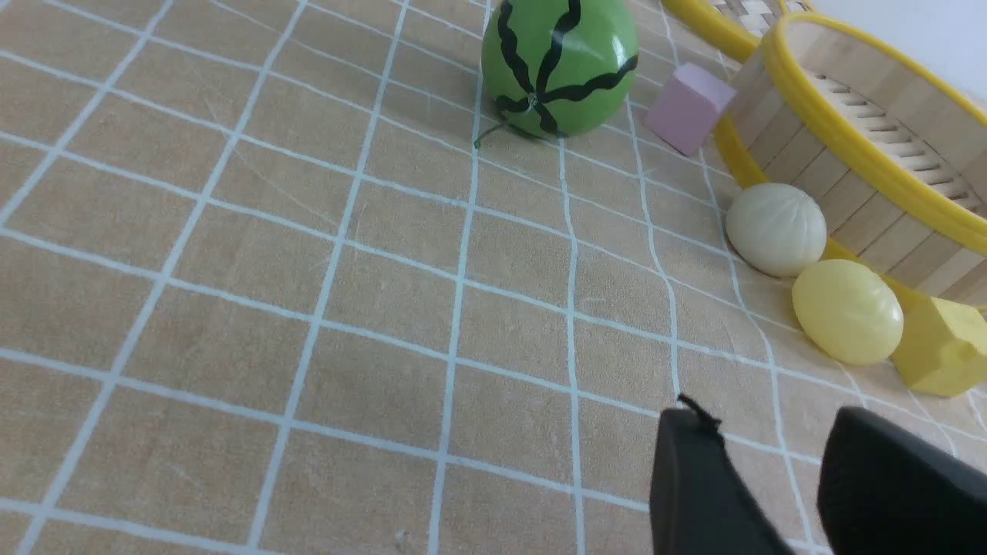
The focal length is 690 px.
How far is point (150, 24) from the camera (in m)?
0.286
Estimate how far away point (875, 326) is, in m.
0.324
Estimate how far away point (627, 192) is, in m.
0.358
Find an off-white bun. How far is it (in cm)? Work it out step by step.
Position in the image: (774, 229)
Edge pixels: (748, 187), (804, 268)
Apparent span = √((804 − 748)² + (268 − 187)²) = 98 px
Real span ≈ 4.9 cm
Distance from the camera = focal length × real span ÷ apparent span = 690 × 4.9 ÷ 98 = 34.5 cm
